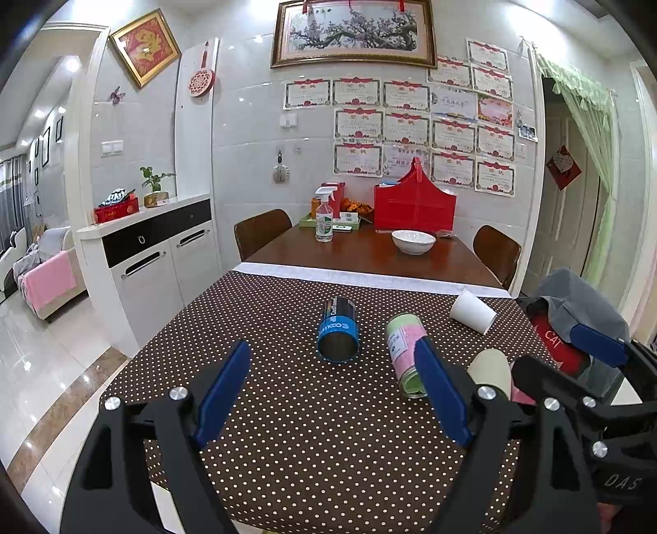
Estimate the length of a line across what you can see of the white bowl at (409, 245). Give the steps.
Real size ≈ 15.0 cm
Edge pixels: (392, 239), (433, 245)
Size in the image = sqrt((433 - 392)^2 + (245 - 239)^2) = 41 px
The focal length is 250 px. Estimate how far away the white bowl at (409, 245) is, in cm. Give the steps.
Distance from the camera = focal length * real size / size in the image = 250 * 15.0 / 41 = 91.5 cm
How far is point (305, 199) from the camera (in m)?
1.465
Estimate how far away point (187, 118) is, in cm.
132.7
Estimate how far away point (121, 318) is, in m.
0.945
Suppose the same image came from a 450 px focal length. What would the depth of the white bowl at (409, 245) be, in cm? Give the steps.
Distance from the camera = focal length * real size / size in the image = 450 * 15.0 / 41 = 164.6 cm
